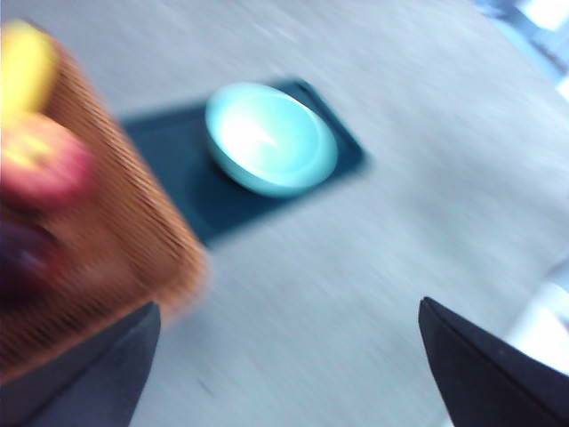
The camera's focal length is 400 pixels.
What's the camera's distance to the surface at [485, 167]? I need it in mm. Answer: 602 mm
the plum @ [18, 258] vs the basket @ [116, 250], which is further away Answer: the basket
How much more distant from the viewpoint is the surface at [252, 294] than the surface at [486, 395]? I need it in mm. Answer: 279 mm
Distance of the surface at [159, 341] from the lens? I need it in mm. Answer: 319 mm
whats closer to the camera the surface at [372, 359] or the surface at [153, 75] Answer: the surface at [372, 359]
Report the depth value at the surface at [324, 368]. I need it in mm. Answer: 356 mm
